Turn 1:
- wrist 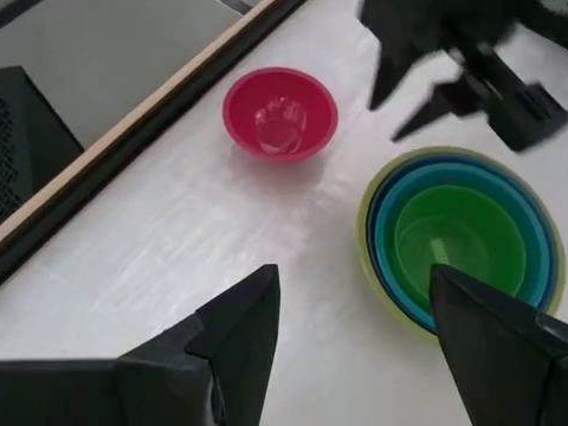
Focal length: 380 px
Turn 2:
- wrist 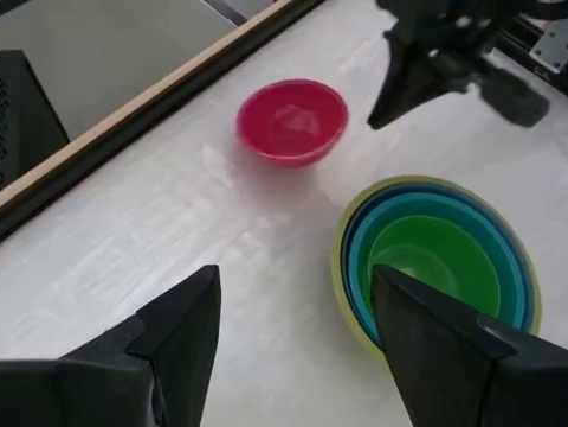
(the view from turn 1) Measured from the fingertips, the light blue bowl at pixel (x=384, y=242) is 23 cm away.
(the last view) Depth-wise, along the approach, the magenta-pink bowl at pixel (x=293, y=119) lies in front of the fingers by 36 cm.
